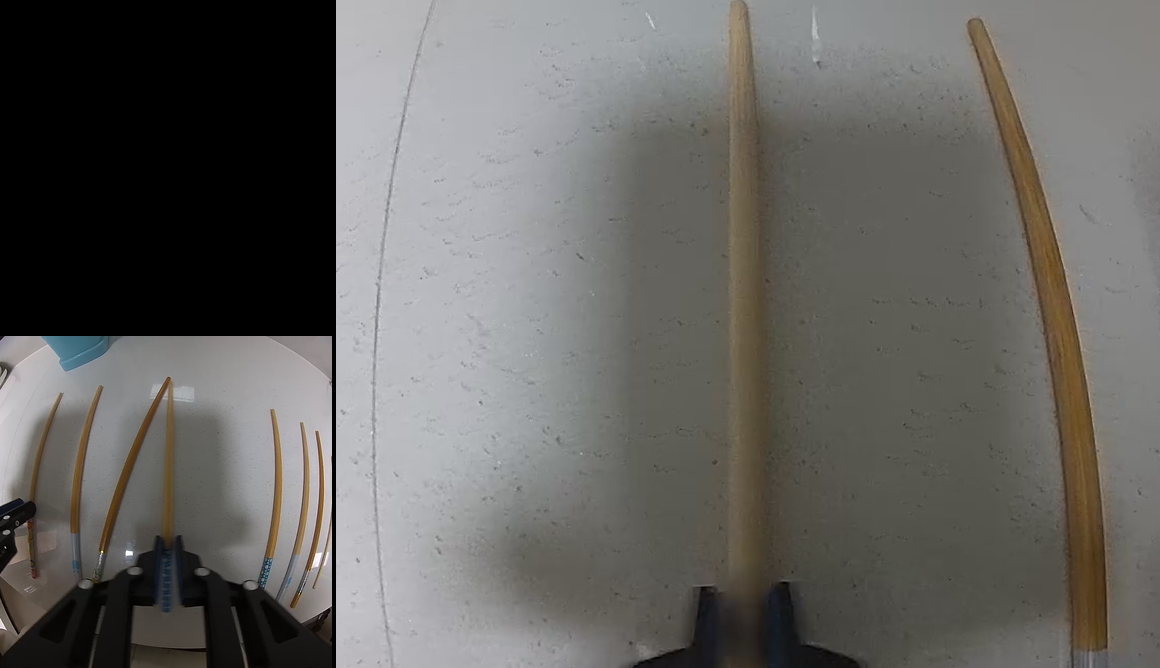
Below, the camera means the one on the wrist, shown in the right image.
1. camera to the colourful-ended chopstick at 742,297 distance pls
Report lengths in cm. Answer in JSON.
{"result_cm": 13.7}
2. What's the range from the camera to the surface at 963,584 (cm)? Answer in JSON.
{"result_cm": 12.2}
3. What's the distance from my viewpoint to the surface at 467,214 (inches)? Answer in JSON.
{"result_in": 5.6}
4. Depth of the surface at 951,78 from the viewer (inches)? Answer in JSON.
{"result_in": 6.0}
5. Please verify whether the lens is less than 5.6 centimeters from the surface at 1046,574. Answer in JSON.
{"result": false}
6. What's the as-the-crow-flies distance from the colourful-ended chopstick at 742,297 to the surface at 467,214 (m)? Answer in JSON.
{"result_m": 0.071}
